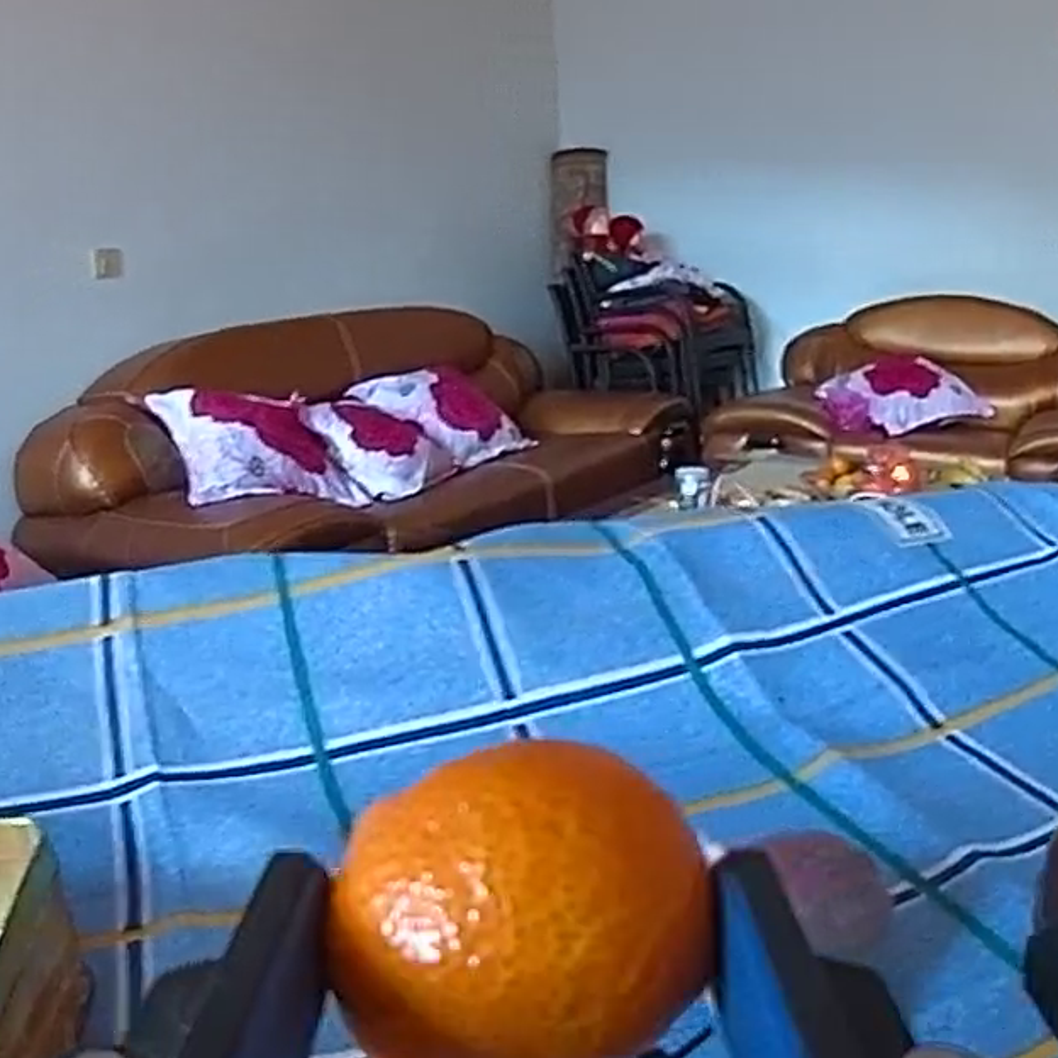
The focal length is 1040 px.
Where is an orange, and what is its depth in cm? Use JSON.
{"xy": [519, 918], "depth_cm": 10.1}
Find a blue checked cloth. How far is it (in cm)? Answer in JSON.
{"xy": [889, 646], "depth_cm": 43.4}
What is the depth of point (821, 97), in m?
3.842
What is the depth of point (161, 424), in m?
2.488
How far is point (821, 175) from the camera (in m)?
3.940
